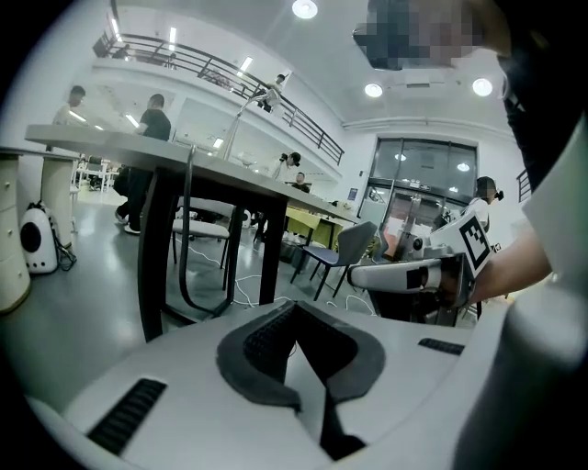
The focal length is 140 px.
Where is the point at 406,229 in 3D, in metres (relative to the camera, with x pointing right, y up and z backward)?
(3.338, 0.135, -3.439)

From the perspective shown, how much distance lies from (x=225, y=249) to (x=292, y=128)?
152.41 inches

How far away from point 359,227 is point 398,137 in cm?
528.8

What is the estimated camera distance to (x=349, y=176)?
464.2 cm

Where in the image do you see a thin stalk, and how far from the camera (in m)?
(232, 133), 0.387 m

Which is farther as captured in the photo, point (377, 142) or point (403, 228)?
point (377, 142)

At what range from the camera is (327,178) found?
5.045m

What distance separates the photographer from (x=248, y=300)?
3.041ft

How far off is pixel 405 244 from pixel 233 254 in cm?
453.5

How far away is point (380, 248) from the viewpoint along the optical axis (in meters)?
1.542

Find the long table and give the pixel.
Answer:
(110, 141)

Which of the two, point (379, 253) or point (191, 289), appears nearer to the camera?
point (191, 289)

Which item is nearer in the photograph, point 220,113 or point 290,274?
point 290,274

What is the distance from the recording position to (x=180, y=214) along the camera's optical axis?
2.163m

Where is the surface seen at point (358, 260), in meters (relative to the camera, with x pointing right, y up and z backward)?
(0.591, -0.234, -1.179)

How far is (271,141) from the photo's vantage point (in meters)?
3.236

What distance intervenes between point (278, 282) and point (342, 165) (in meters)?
5.138

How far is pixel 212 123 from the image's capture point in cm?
266.7

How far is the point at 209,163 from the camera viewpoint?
4.97 inches
